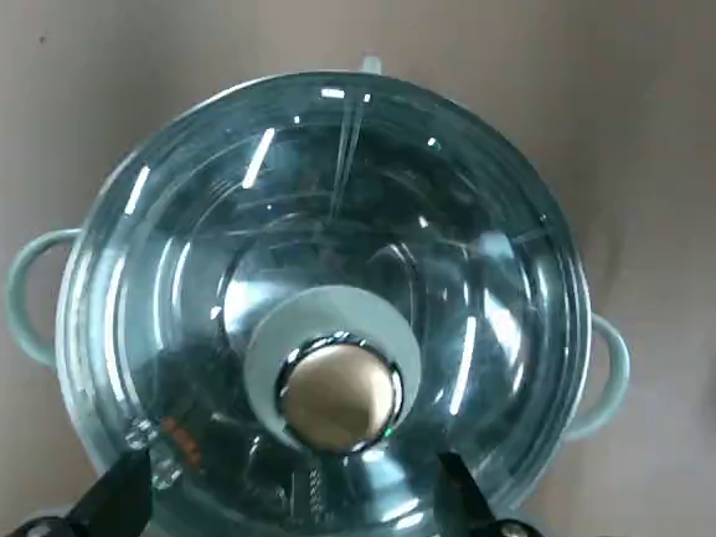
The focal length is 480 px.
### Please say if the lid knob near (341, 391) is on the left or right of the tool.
right

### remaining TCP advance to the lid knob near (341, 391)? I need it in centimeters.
0.8 cm

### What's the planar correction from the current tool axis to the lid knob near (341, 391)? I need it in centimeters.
right 1.5 cm, then up 2.1 cm

